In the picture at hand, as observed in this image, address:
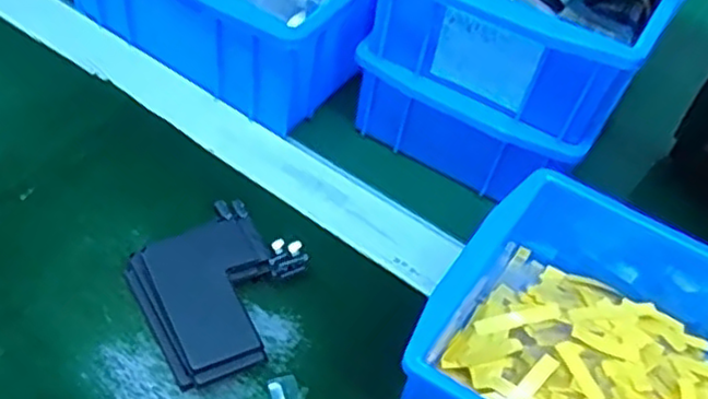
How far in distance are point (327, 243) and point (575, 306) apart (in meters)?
0.130

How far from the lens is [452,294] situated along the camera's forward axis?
1.062 ft

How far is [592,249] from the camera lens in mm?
398

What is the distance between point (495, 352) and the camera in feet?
1.157

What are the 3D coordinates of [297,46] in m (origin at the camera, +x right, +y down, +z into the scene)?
(-0.033, -0.081, 0.405)

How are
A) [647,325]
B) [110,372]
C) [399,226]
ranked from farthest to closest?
[399,226]
[647,325]
[110,372]

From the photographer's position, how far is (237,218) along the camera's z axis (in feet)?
1.273

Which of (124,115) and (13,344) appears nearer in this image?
(13,344)

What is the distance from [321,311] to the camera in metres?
0.384

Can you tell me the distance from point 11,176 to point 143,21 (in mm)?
137

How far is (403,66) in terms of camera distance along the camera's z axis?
0.415 metres

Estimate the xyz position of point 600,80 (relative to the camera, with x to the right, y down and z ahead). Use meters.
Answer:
(0.108, -0.052, 0.364)

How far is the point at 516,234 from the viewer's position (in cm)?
41.1

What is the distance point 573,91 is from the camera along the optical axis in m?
0.373

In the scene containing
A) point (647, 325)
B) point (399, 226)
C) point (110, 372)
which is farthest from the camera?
point (399, 226)

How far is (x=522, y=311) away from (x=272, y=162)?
16.8 centimetres

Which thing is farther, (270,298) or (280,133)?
(280,133)

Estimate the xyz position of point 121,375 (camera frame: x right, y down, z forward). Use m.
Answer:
(-0.114, 0.086, 0.338)

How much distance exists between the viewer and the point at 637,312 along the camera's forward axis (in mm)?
373

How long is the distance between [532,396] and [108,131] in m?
0.287

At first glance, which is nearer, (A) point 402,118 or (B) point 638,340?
(B) point 638,340

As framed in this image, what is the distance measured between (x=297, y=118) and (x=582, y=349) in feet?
0.694
